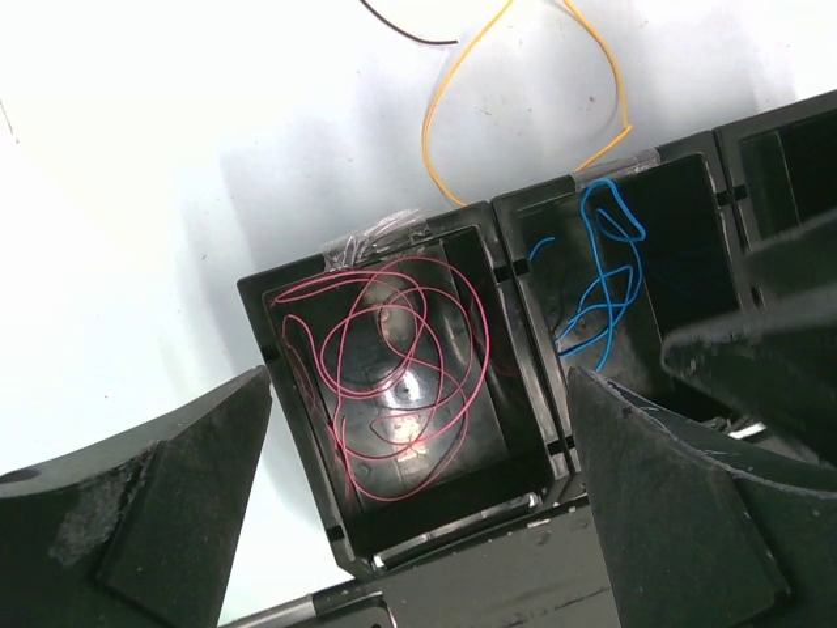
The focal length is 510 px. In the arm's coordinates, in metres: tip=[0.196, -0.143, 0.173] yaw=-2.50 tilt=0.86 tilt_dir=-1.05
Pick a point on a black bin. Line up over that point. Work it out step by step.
Black bin: pixel (263, 314)
Where the gripper would land: (382, 340)
Offset right in the image: about -0.057 m
Offset up in the image: about 0.017 m
Image right, in the arm's axes = (cos(yaw), sin(yaw)) = (cos(-2.50), sin(-2.50)) = (-0.801, -0.598)
Image up, in the arm's axes = (-sin(yaw), cos(yaw)) = (0.598, -0.801)
Move = offset right * image right + offset up * image up = -0.057 * (-0.801, -0.598) + 0.017 * (0.598, -0.801) = (0.056, 0.020) m
Target = tip + move = (0.196, -0.143) + (0.056, 0.020) = (0.252, -0.123) m
Distance to move = sqrt(0.056^2 + 0.020^2) = 0.059 m
Lined up before moving (within 0.02 m)? 0.059 >= 0.02, so no
